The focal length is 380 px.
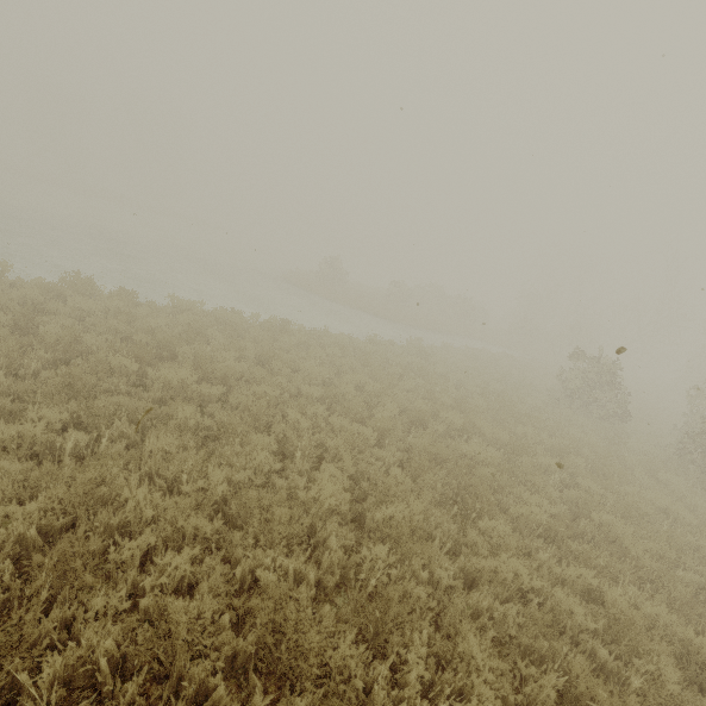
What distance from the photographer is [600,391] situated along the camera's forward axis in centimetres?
1566

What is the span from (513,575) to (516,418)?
780 centimetres

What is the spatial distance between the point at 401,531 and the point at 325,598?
1215 millimetres

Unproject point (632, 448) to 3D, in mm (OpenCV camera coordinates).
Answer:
(9666, 3285, 13036)

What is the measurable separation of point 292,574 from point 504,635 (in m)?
2.63

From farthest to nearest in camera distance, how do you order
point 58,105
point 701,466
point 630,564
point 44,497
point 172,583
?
point 58,105, point 701,466, point 630,564, point 44,497, point 172,583

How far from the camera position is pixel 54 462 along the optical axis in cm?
486

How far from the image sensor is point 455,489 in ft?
23.4

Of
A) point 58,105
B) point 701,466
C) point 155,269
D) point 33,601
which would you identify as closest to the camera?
point 33,601

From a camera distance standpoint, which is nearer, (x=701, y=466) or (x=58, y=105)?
(x=701, y=466)

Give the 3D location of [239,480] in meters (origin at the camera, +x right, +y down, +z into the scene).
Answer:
(-1.64, 1.85, 5.59)

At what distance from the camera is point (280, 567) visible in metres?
4.48

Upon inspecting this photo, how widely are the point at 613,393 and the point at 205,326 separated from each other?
49.0 feet

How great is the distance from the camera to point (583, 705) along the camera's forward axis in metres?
3.82

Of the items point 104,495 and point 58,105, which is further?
point 58,105

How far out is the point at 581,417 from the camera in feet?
49.1

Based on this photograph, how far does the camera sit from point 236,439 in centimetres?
620

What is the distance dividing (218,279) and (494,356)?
17302 mm

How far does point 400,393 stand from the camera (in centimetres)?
1083

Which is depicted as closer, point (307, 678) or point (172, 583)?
point (307, 678)

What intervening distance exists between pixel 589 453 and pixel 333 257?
2563 cm

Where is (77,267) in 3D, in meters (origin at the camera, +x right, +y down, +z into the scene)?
(-11.04, -3.45, 15.46)

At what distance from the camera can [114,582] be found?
3.82m
